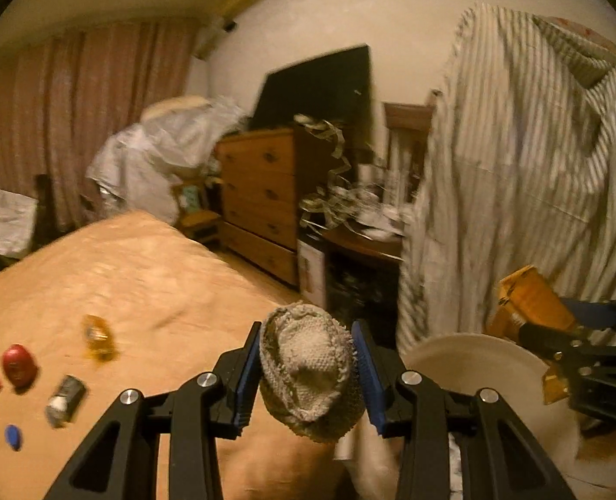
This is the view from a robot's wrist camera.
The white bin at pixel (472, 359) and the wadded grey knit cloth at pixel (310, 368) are 31.9 cm apart.
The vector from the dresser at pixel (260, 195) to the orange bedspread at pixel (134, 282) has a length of 97.2 cm.
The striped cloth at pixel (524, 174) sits 45.3 cm from the camera.
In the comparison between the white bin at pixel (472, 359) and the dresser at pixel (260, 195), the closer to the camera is the white bin.
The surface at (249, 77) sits 177.7 cm from the camera.
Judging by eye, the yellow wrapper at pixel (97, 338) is 29.0 cm from the camera.
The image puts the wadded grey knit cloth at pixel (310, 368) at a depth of 8.6 cm.
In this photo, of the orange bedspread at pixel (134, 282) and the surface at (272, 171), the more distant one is the surface at (272, 171).
